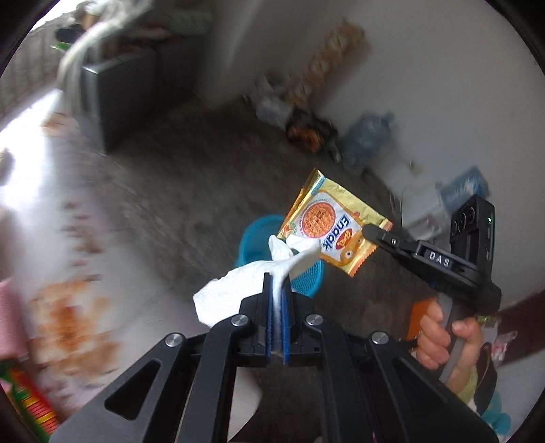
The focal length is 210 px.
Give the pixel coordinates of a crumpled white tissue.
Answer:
(245, 290)

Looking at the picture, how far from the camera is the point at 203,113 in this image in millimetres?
984

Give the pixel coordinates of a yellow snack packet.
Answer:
(336,227)

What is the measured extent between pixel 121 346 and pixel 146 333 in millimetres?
36

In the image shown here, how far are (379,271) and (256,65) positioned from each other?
1.445m

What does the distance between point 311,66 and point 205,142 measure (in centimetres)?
78.8

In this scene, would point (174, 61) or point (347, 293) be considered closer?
point (174, 61)

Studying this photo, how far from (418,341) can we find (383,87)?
1.461 m

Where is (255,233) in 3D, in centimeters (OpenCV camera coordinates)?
(-4.9, 1.1, 61.6)

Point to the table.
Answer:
(41, 191)

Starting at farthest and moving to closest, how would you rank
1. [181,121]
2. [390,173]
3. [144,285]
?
[390,173] → [181,121] → [144,285]

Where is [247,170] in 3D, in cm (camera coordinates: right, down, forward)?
(-11.5, -27.6, 95.0)

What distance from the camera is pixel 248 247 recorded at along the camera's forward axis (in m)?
0.608

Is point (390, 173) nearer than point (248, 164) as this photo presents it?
No

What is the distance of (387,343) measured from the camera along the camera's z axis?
60mm

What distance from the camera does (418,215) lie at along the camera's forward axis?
50.85 inches

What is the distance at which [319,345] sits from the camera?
68 millimetres

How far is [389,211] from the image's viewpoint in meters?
1.382

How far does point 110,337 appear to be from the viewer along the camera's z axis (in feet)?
0.490

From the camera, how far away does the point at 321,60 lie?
902 millimetres
